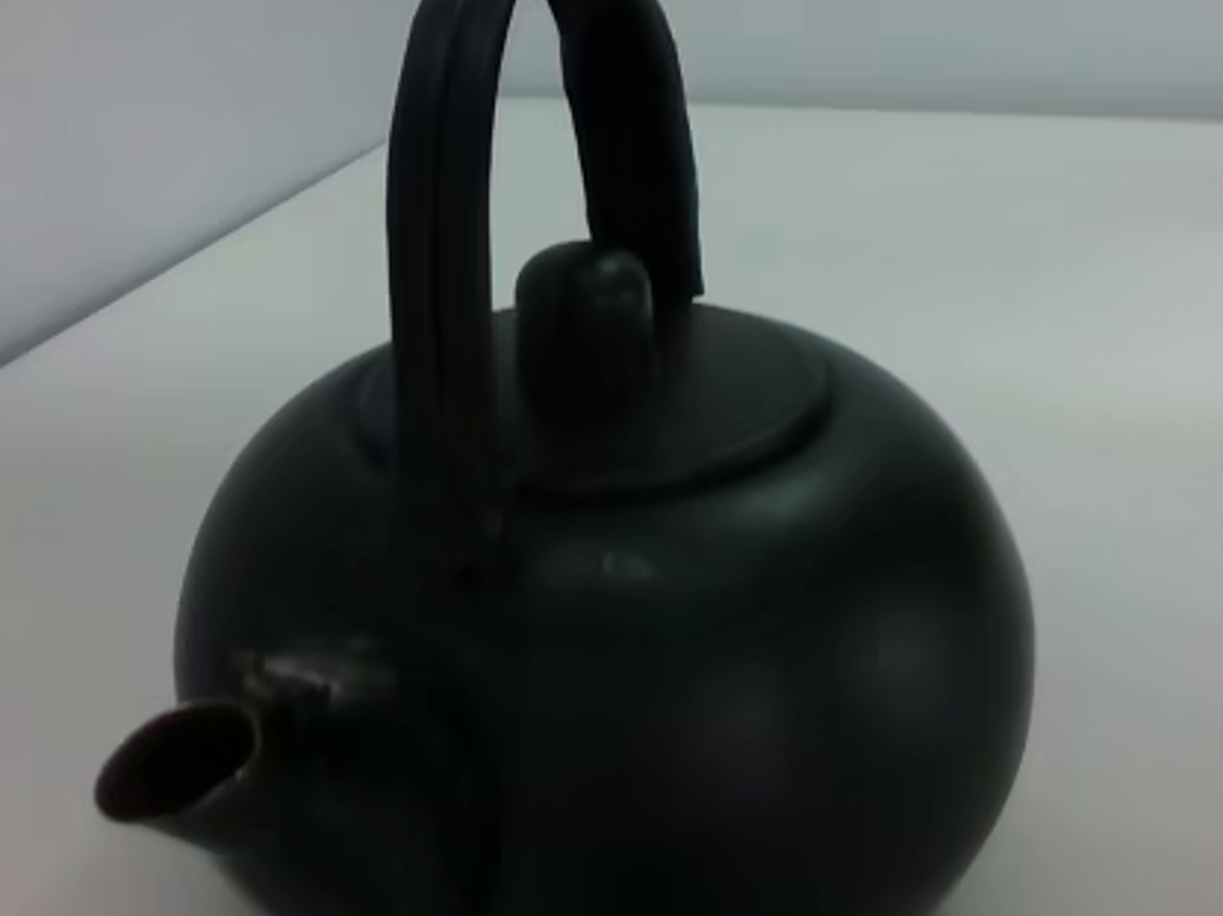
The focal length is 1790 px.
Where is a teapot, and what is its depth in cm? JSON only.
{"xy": [620, 752], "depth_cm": 23.0}
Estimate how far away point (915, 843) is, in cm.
24.8
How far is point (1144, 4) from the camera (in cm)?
70.3
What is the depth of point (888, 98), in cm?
76.0
